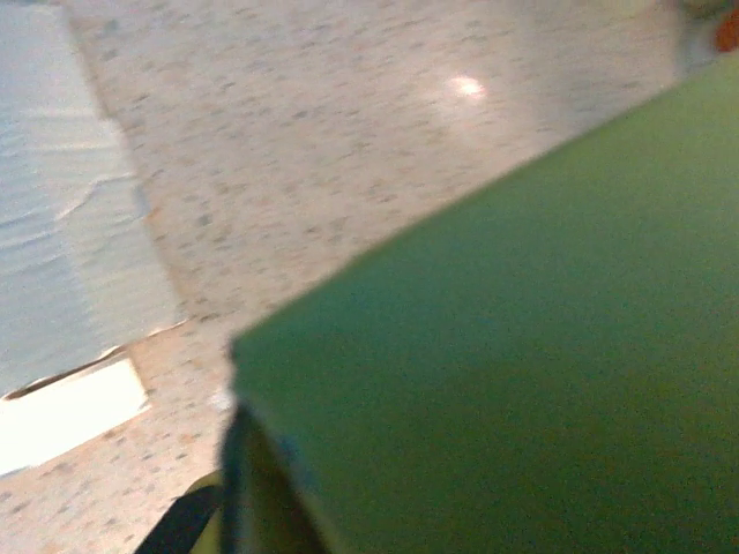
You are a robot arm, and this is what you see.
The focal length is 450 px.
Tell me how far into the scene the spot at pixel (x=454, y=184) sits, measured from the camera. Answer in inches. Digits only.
8.6
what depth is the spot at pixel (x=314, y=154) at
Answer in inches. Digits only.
7.8
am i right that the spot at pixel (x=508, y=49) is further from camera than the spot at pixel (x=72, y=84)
Yep
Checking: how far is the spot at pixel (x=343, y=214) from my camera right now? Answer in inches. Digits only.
7.8
